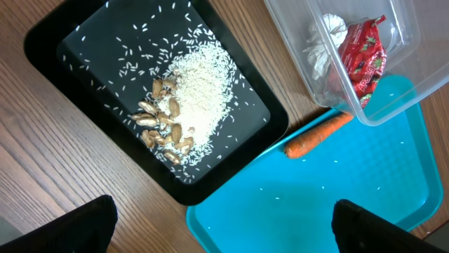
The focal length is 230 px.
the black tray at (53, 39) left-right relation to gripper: Left.
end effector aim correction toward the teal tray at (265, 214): Right: 6.7 cm, then down: 22.2 cm.
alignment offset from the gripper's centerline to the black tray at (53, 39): Left: 19.6 cm, then up: 4.8 cm.
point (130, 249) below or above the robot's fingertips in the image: Below.
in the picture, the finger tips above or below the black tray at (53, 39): Below.
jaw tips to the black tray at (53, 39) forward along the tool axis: 20.4 cm.
